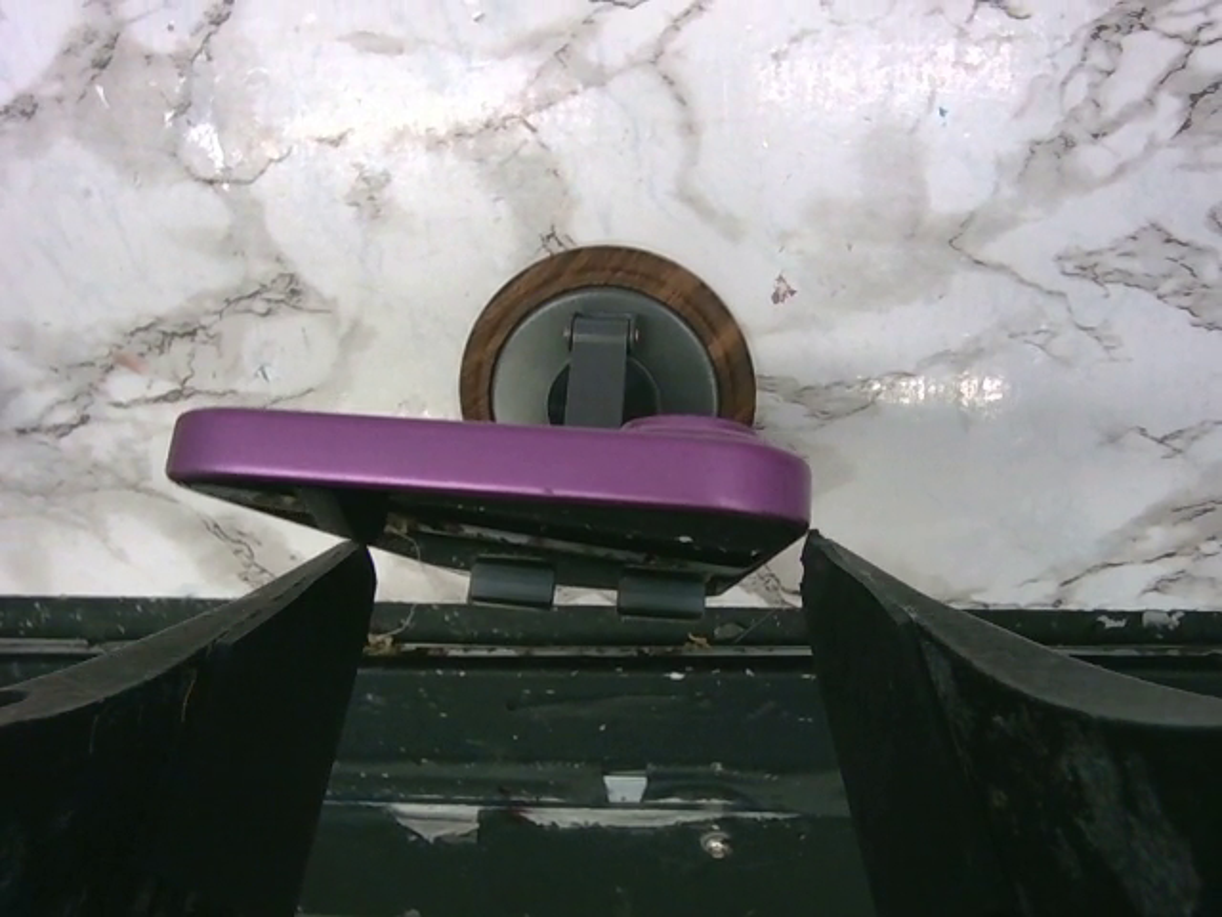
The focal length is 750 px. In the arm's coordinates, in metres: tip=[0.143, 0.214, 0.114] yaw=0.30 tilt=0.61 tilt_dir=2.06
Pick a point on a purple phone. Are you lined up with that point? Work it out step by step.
Purple phone: at (690, 497)
Going straight down, the gripper lands at: (635, 437)
Offset right in the picture ≈ 0.022 m
Offset up in the picture ≈ 0.036 m, after correcting for the viewing angle (in raw pixels, the point is below the landing spot)
Picture right, in the arm's axes = (cos(yaw), sin(yaw)) = (cos(0.30), sin(0.30)) = (0.955, 0.296)
Picture up, in the arm's axes = (-sin(yaw), cos(yaw)) = (-0.296, 0.955)
Move = offset right × picture right + offset up × picture up = 0.022 × (0.955, 0.296) + 0.036 × (-0.296, 0.955) = (0.010, 0.041) m
Target = tip + move = (0.143, 0.214) + (0.010, 0.041) = (0.153, 0.255) m
Length of the move = √(0.010² + 0.041²) = 0.042 m
Lined up (within 0.02 m)? 0.042 ≥ 0.02, so no
